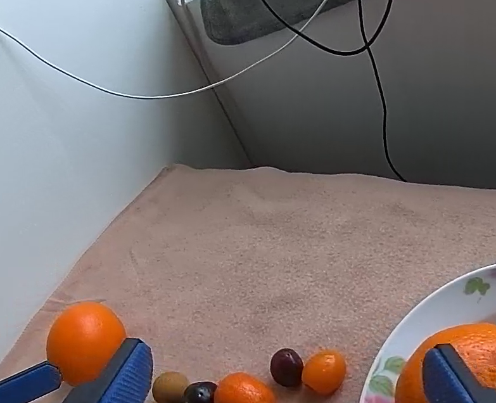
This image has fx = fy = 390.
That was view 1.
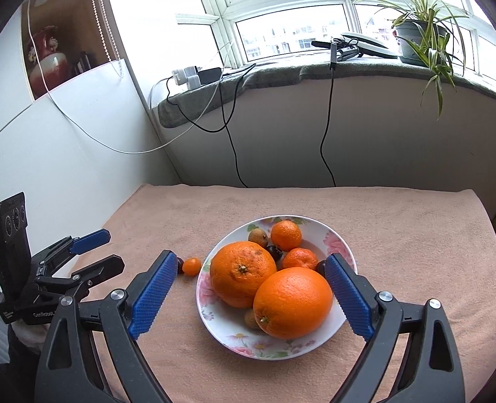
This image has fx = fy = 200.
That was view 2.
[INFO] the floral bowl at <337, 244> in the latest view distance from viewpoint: 20.6 cm
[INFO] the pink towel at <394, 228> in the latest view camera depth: 22.0 cm
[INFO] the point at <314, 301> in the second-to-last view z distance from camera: 26.8 cm
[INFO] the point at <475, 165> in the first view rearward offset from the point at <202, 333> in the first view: 10.9 cm
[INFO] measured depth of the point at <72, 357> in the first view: 26.7 cm
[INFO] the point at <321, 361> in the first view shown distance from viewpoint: 20.9 cm
